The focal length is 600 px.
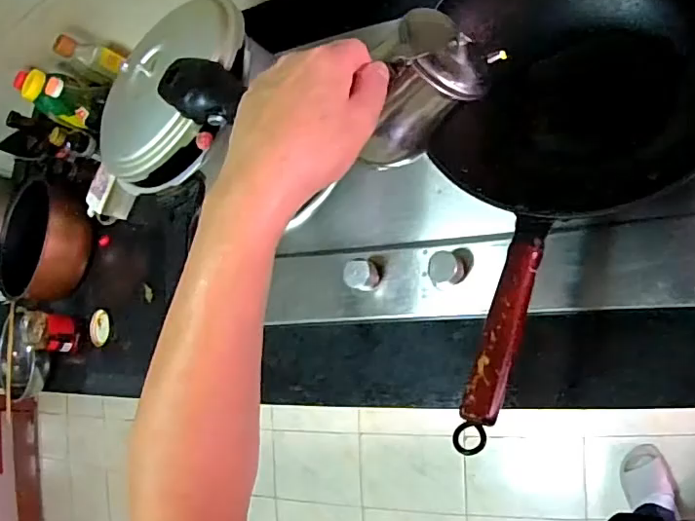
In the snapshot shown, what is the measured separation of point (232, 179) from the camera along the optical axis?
0.33m

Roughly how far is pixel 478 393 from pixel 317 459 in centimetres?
123.4

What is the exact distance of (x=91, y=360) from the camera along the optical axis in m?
1.08

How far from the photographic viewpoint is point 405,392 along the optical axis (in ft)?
2.29

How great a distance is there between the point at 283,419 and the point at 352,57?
1.44m

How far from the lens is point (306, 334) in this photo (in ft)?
2.52

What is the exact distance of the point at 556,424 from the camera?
4.425ft

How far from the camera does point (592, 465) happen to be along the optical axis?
1.25 m

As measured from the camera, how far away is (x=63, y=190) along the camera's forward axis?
114.0 cm

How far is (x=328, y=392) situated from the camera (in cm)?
74.1

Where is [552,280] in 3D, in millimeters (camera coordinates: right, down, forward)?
(221, 21, 623)

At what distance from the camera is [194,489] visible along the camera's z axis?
0.31 m

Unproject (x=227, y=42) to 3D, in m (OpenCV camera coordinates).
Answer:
(-0.148, -0.243, 0.641)

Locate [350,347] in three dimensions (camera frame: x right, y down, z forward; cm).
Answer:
(0.3, 10.6, 73.6)
